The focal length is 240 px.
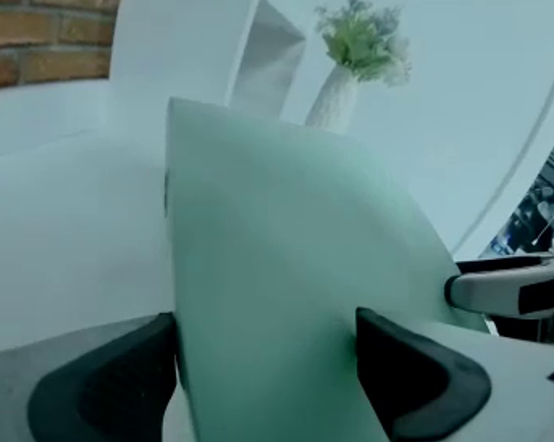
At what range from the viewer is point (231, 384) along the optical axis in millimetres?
71

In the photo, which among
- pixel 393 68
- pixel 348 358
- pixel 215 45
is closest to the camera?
pixel 348 358

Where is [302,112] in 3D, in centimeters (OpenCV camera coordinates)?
(5.9, -23.7, 50.0)

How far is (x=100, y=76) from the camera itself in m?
0.347

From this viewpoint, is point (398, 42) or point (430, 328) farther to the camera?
point (398, 42)

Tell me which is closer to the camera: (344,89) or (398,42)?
(398,42)

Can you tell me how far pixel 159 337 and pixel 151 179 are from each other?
0.891ft

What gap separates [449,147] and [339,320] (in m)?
0.839

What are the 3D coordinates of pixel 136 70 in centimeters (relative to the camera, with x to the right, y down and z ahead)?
(-20.3, -21.6, 28.1)

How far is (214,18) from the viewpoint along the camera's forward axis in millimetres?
221

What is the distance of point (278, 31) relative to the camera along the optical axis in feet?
1.381

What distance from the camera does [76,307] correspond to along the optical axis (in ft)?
0.486

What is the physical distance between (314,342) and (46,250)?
8.60 inches

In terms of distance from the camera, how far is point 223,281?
3.55 inches

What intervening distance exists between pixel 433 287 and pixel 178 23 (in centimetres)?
37.2

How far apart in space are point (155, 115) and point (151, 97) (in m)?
0.027

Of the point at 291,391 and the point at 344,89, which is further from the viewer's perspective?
the point at 344,89

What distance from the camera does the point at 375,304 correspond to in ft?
0.359

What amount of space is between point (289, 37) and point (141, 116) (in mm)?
341

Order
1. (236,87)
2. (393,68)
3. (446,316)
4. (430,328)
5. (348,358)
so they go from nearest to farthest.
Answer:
(430,328), (348,358), (446,316), (393,68), (236,87)

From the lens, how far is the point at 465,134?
2.129ft

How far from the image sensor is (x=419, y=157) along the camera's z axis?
2.396 feet

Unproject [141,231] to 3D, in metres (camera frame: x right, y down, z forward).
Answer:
(-0.136, 0.013, 0.225)
